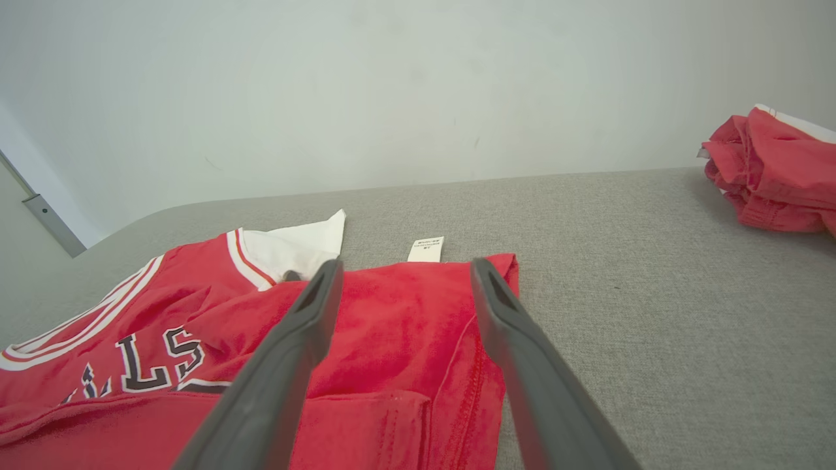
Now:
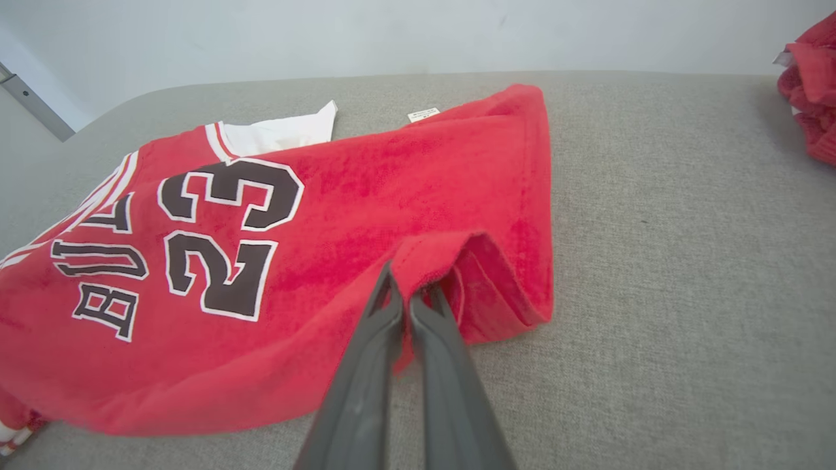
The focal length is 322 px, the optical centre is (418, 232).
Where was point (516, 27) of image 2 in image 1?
[488, 146]
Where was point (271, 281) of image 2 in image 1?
hidden
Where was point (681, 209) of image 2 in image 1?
[645, 275]
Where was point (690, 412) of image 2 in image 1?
[690, 448]
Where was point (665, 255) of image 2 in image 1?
[639, 313]
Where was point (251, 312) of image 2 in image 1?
hidden
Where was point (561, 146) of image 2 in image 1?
[538, 233]
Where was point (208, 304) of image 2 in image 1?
hidden
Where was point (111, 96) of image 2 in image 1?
[125, 214]
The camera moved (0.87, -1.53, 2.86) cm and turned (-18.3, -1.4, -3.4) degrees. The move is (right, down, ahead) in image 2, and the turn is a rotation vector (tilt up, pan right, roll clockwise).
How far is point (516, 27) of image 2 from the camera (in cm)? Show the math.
Match in image 1: (488, 146)
Lens distortion: small
Corrected for the turn = (488, 146) rotated by (18.3, 1.4, 3.4) degrees = (517, 26)
Disparity in x = 517 - 516 = 1 px, too small to triangulate
Depth ≈ 40.0 cm
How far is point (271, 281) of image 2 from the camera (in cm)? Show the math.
Match in image 1: hidden, so can't triangulate
Depth ≈ 15.8 cm
